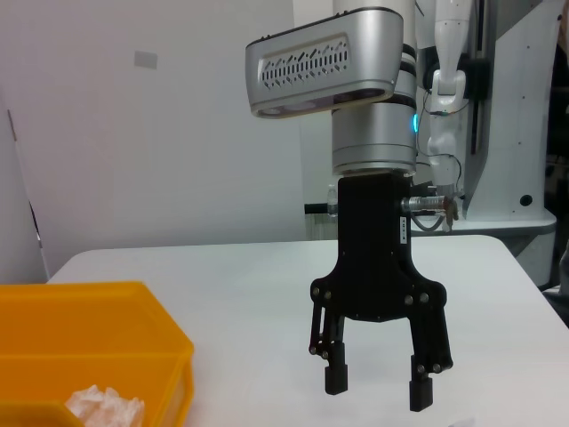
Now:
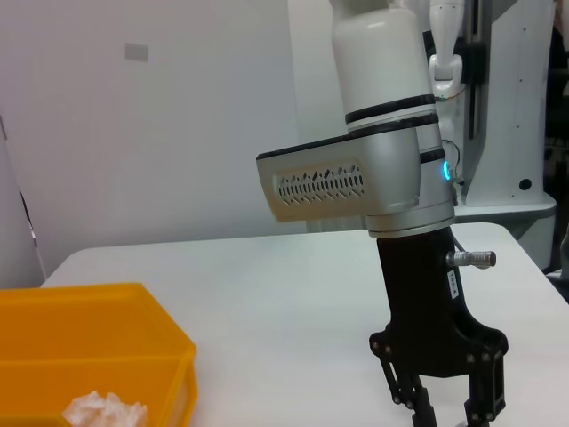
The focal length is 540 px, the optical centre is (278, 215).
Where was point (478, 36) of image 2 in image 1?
[482, 53]
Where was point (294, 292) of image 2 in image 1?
[292, 297]
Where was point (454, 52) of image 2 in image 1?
[458, 68]
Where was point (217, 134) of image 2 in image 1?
[221, 141]
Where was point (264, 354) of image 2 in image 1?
[260, 356]
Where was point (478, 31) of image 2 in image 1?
[483, 48]
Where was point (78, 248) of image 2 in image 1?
[81, 249]
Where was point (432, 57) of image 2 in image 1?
[436, 72]
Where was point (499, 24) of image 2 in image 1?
[503, 41]
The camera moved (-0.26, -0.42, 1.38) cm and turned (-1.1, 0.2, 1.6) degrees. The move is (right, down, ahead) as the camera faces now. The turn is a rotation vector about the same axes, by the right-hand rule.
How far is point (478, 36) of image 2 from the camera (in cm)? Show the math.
Same point in image 1: (482, 53)
Lens distortion: small
With the camera's turn undone = (482, 53) rotated by (1.1, -0.2, -1.6) degrees = (476, 36)
Shift in x = 476 - 478 = -2 px, too small to triangulate
Depth by eye ≈ 176.3 cm
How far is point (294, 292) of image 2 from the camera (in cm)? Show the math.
Same point in image 1: (292, 297)
Lens distortion: small
With the camera's turn undone = (292, 297) rotated by (1.1, -0.2, -1.6) degrees = (292, 286)
Shift in y = 286 - 292 = -6 px, too small to triangulate
Depth by eye ≈ 60.5 cm
